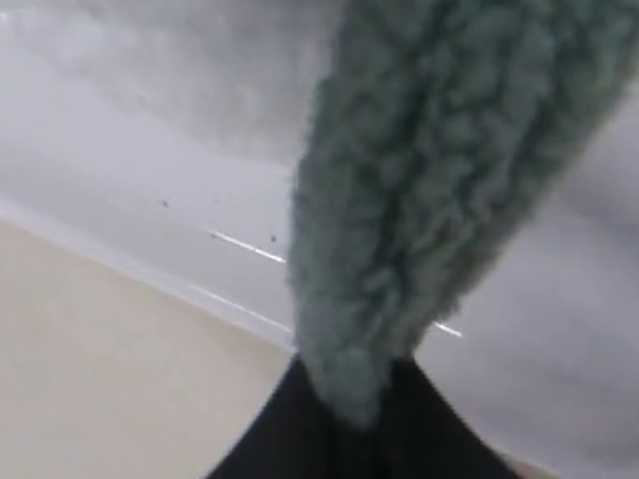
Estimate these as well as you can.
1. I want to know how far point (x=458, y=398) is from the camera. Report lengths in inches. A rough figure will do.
8 inches from the camera.
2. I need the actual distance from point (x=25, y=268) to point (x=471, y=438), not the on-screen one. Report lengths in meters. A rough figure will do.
It's about 0.19 meters.
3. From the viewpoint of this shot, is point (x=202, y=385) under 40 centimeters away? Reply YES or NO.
YES.
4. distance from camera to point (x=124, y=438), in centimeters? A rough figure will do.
The depth is 24 centimeters.
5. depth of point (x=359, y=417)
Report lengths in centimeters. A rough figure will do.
It's 10 centimeters away.
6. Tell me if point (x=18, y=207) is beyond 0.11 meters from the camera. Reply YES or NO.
YES.
